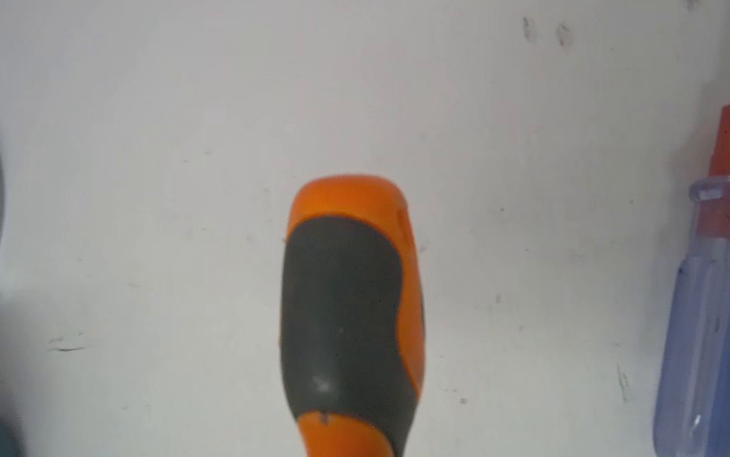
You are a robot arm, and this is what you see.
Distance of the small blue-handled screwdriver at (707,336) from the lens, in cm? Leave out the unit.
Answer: 14
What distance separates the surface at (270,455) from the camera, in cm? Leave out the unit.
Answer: 20
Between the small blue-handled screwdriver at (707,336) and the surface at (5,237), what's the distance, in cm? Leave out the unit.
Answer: 35
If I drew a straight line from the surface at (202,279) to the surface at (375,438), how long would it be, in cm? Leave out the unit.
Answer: 18
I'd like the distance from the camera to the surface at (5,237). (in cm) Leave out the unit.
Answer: 28
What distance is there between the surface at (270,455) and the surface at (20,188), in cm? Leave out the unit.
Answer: 23
